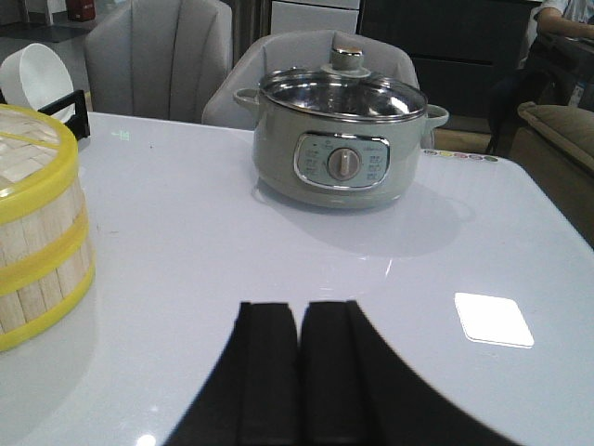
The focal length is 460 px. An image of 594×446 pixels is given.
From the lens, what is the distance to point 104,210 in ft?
1.912

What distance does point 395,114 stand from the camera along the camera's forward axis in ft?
1.924

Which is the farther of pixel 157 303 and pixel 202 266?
pixel 202 266

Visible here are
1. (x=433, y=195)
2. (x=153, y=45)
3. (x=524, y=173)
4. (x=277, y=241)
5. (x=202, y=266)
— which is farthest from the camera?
(x=153, y=45)

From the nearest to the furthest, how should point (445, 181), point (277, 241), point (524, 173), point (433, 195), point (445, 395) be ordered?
point (445, 395) < point (277, 241) < point (433, 195) < point (445, 181) < point (524, 173)

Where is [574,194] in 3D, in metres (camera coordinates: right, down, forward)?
(0.770, -0.048, 1.269)

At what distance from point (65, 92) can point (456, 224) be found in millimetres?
629

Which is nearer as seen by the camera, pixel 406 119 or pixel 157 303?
pixel 157 303

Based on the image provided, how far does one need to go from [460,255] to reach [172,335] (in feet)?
1.167

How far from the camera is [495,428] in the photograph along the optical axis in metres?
0.359

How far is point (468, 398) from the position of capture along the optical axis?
37.9 centimetres

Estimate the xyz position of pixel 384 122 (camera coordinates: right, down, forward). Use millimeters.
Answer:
(111, -110, 561)

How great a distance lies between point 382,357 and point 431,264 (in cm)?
47.1

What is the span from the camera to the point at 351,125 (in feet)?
1.813

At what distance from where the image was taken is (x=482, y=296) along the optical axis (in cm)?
49.6

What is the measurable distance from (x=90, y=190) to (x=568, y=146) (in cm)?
129.6

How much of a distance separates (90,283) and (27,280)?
0.088 m

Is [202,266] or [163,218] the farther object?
[163,218]

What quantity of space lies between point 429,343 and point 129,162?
0.514 metres

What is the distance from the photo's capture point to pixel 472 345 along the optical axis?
0.430 m

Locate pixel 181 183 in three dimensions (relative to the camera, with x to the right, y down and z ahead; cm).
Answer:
(-16.4, -4.2, 66.6)

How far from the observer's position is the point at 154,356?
39.1cm

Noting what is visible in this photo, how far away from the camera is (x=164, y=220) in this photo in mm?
576
